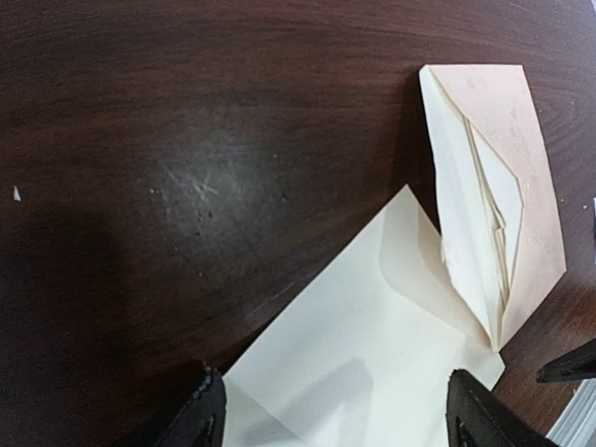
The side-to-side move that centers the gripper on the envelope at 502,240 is 9.4 centimeters to the right.
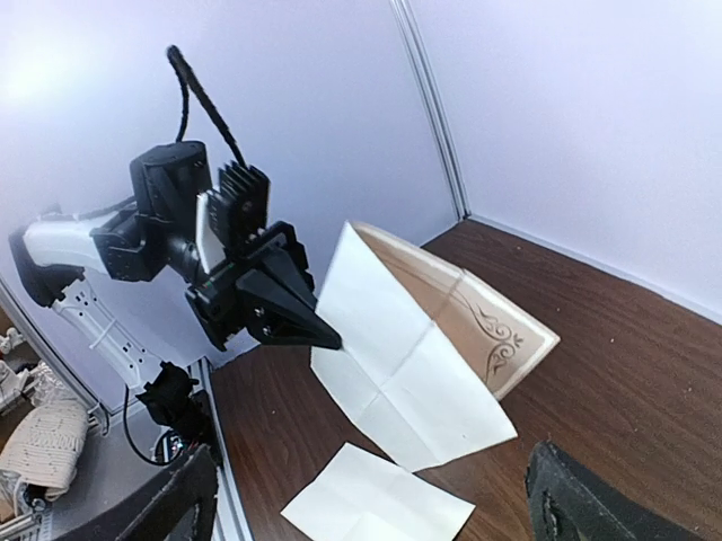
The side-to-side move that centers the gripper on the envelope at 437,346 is 3.1 centimeters to the right.
